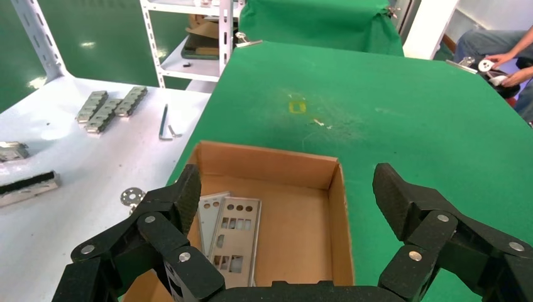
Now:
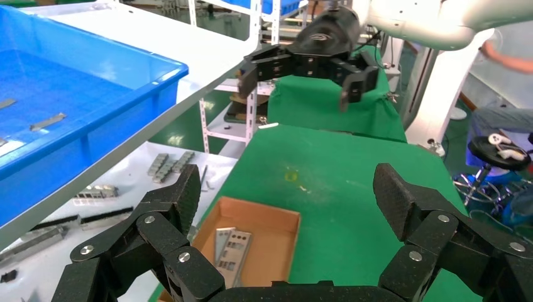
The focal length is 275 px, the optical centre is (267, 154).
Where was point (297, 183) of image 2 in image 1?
[309, 115]
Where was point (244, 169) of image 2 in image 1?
[225, 101]
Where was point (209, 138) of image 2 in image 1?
[165, 77]
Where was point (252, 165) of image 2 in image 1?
[237, 94]
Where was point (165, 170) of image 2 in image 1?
[104, 114]
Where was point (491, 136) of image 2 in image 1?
[482, 62]
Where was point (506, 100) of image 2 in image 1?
[483, 28]
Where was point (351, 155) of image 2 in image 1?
[369, 76]
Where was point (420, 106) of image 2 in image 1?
[410, 27]
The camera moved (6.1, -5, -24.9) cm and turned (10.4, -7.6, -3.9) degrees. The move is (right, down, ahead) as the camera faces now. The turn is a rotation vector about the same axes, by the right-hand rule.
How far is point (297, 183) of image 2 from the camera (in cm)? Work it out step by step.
Same point in image 1: (309, 115)
Lens distortion: small
Corrected for the turn = (309, 115) rotated by (-10.4, 7.6, 3.9) degrees = (348, 169)
Shift in x = 348 - 297 = 51 px
Pixels from centre = 348 - 267 = 81 px
Depth = (focal length * move right - pixels from centre * move ahead) / shift = (275 * 6.1 - 81 * (-24.9)) / 51 = (1677.5 - (-2016.9)) / 51 = 3694.4 / 51 = 72.4 cm
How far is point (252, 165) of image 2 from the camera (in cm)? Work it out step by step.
Same point in image 1: (237, 94)
Lens distortion: small
Corrected for the turn = (237, 94) rotated by (-10.4, 7.6, 3.9) degrees = (276, 144)
Shift in x = 276 - 252 = 24 px
Pixels from centre = 276 - 267 = 9 px
Depth = (focal length * move right - pixels from centre * move ahead) / shift = (275 * 6.1 - 9 * (-24.9)) / 24 = (1677.5 - (-224.1)) / 24 = 1901.6 / 24 = 79.2 cm
